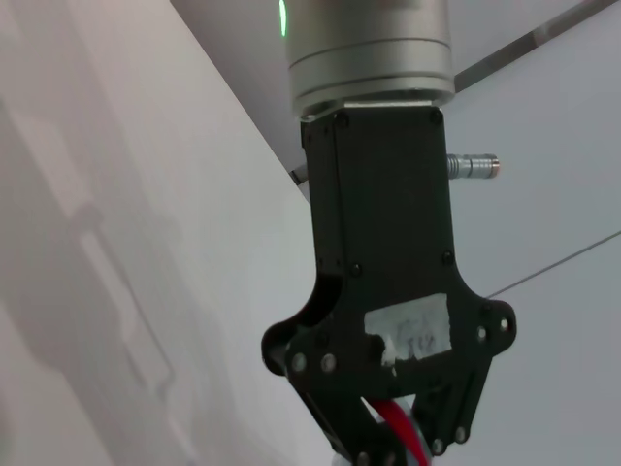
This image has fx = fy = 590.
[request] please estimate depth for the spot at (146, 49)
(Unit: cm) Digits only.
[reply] 50.3
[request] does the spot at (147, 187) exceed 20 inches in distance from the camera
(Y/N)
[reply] N
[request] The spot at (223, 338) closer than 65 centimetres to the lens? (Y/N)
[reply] Y
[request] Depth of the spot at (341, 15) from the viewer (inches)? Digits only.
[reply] 7.3
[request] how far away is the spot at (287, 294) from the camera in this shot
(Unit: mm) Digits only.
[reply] 487
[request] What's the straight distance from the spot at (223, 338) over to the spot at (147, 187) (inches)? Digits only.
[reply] 4.0
